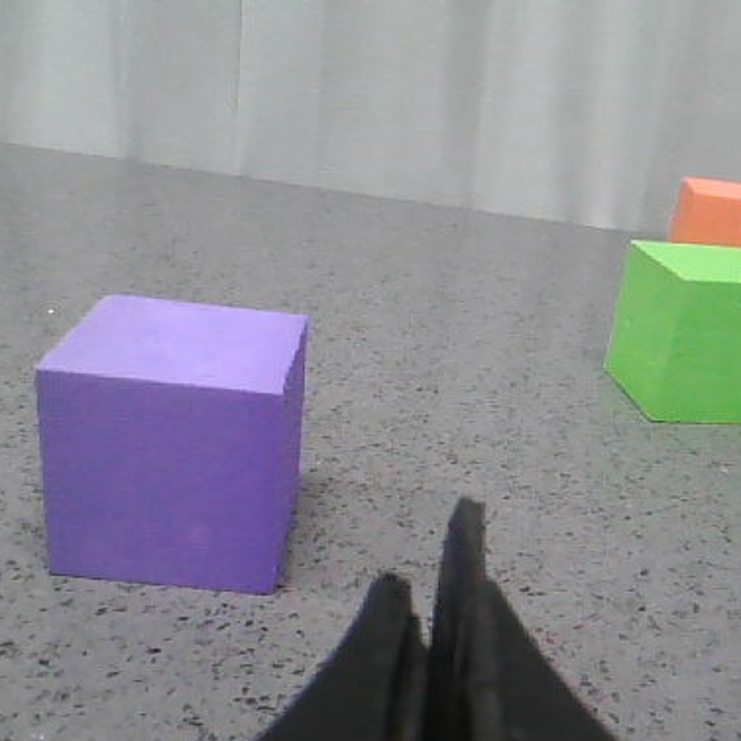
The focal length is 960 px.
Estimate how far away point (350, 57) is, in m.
0.708
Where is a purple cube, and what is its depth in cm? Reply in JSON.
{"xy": [171, 401], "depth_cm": 23.7}
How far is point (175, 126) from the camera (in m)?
0.738
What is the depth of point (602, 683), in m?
0.244
